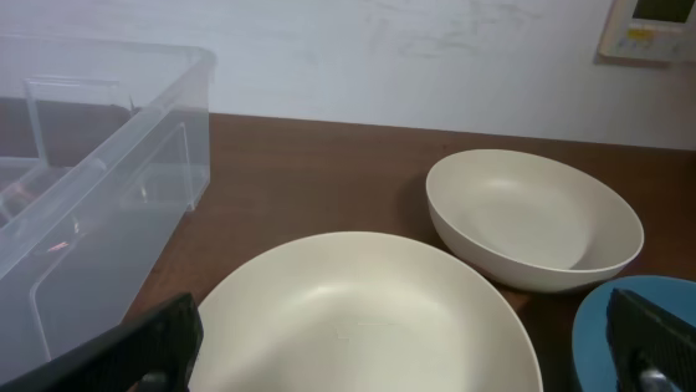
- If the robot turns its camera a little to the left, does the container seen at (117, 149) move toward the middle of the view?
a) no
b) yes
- b
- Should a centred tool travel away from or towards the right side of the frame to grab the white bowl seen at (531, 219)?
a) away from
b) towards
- b
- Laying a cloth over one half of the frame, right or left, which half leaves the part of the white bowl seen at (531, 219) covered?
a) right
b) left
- a
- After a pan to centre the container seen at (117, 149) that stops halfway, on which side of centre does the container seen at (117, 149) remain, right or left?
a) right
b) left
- b
